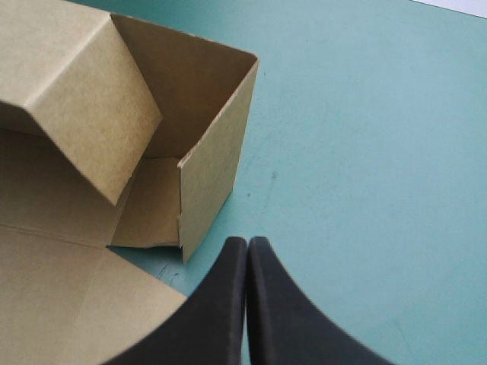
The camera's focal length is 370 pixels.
Based on this wrist cam shot, is the box at x=77, y=185 left of where the TCP is now? (Y/N) Y.
Along the approach vector, what's the offset from the TCP to the box at x=77, y=185? Give it in millimeters. Around 253 mm.
